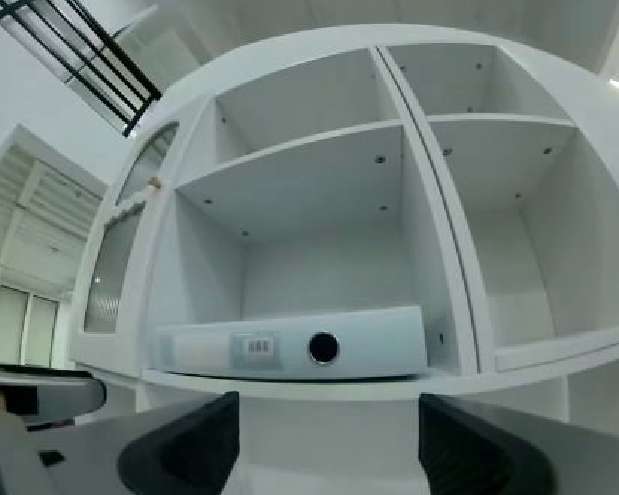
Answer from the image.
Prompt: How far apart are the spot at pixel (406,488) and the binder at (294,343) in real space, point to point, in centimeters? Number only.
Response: 40.1

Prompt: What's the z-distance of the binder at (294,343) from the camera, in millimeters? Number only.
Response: 190

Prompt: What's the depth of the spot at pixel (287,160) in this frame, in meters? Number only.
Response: 0.345

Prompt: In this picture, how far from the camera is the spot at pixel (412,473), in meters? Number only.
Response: 0.257

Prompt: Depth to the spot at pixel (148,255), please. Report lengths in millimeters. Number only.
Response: 315

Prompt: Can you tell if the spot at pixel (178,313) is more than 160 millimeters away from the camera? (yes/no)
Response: yes

